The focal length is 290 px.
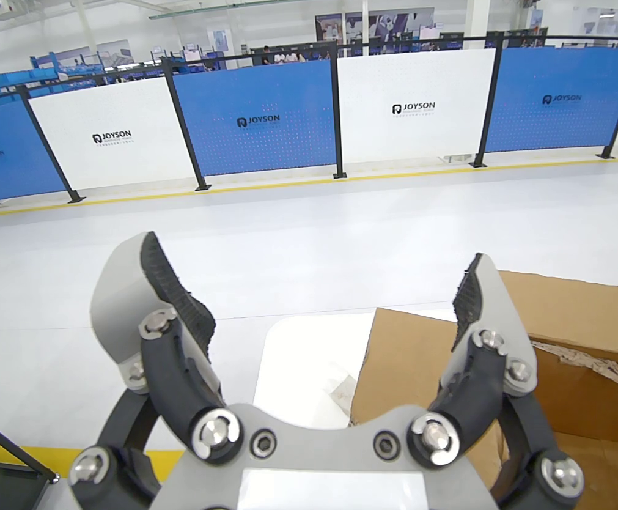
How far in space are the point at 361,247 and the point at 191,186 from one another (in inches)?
77.60

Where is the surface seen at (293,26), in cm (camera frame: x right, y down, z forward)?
(-43.0, -619.1, 749.3)

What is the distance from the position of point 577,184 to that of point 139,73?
3943 millimetres

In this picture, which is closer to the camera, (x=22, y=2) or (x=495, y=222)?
(x=495, y=222)

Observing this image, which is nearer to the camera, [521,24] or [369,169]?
[369,169]

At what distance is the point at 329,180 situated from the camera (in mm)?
2806

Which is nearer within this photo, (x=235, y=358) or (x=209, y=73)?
(x=235, y=358)

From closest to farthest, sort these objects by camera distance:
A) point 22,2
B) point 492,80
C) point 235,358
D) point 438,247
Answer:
1. point 235,358
2. point 438,247
3. point 492,80
4. point 22,2

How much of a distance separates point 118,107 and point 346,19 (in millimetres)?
7591

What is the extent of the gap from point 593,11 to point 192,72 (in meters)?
11.22

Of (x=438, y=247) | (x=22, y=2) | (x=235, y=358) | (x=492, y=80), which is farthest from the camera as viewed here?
(x=22, y=2)

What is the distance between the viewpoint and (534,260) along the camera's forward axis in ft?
5.23

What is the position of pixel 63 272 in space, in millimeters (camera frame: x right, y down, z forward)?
(-1618, 116, 1922)

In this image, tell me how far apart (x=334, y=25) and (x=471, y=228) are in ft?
27.06

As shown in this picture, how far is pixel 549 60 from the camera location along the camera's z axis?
88.49 inches

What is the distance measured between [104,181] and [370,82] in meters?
2.71

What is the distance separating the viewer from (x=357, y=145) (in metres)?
2.73

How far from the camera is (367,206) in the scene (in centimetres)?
229.2

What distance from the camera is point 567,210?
6.617ft

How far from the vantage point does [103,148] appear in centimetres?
269.6

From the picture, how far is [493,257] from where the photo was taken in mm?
1652

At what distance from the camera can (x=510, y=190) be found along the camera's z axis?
234.3 centimetres

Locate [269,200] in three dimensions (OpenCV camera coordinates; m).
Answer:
(-0.337, -0.473, 2.535)
